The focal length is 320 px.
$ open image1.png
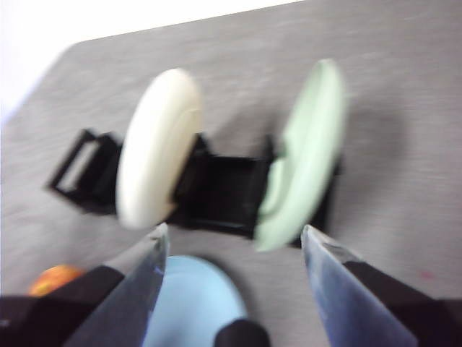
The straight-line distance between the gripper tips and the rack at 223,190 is 12.6 in.
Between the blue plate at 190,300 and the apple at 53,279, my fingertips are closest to the blue plate.
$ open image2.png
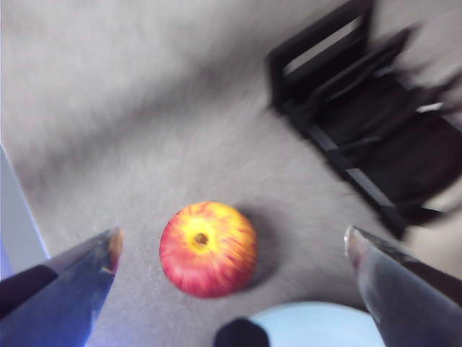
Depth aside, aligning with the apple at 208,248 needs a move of 0.7 in left and 2.2 in down.
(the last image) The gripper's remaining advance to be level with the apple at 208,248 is 2.8 in.
